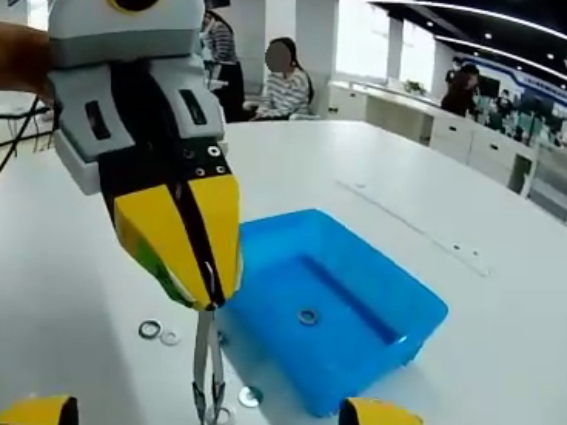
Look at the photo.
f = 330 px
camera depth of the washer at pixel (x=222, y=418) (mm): 169
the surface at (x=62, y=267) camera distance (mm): 267
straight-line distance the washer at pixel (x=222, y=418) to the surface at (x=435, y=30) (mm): 7272
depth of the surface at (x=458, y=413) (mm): 188
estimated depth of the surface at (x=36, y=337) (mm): 185
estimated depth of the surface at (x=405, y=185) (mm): 611
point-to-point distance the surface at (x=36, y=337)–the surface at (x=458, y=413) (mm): 338
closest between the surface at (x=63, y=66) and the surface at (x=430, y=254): surface at (x=63, y=66)
